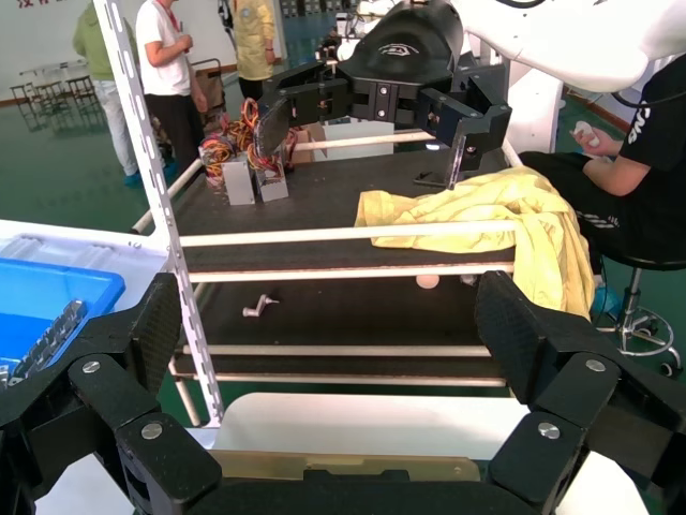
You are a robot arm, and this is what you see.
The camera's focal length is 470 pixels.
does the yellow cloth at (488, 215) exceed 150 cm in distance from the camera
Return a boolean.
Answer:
False
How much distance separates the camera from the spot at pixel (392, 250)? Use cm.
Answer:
From where the picture was taken, the spot at pixel (392, 250) is about 119.5 cm away.
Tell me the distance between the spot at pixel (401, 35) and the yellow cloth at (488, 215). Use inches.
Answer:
The distance of the spot at pixel (401, 35) from the yellow cloth at (488, 215) is about 33.5 in.
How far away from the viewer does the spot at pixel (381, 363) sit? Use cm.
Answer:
The distance between the lens and the spot at pixel (381, 363) is 140.3 cm.
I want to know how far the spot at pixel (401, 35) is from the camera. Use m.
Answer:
The distance between the lens and the spot at pixel (401, 35) is 0.321 m.
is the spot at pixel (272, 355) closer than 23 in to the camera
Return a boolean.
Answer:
False
